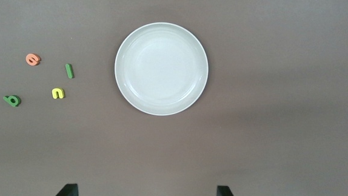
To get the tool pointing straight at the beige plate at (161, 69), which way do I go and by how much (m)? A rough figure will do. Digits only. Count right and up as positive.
[0.01, 0.10]
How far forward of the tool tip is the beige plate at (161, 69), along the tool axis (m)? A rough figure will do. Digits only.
0.37
